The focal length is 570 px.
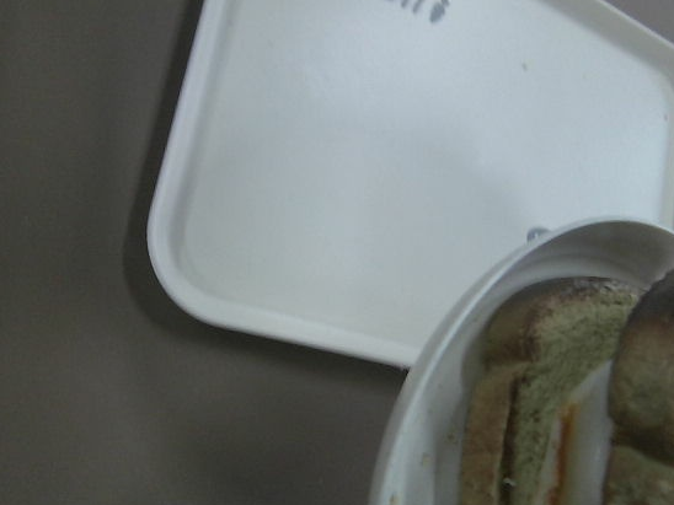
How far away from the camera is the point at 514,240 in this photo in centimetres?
30.4

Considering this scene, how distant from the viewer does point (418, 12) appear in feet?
0.949

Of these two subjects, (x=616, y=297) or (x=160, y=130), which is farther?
(x=160, y=130)

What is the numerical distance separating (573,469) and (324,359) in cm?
11.9

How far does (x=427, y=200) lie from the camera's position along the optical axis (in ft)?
0.929

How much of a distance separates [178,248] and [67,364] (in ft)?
0.197

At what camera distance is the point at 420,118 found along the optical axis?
285 millimetres

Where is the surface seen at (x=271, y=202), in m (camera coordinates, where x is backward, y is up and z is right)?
(-0.249, 0.022, -0.029)

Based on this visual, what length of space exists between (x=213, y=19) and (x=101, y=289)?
12.0cm

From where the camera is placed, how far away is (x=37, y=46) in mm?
216

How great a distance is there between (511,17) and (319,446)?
0.245 m

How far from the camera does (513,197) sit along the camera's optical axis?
1.004 feet

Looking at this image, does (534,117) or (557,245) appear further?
(534,117)

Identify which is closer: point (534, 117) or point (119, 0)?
point (119, 0)

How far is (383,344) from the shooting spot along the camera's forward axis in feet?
0.867

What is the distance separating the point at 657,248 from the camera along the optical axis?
0.731 ft

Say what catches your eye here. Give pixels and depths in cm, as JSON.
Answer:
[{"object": "sandwich", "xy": [546, 426], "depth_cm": 17.3}, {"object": "tray", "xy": [423, 181], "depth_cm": 28.3}]

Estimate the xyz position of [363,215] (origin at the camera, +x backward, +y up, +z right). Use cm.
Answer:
(-26.8, 1.7, 1.2)
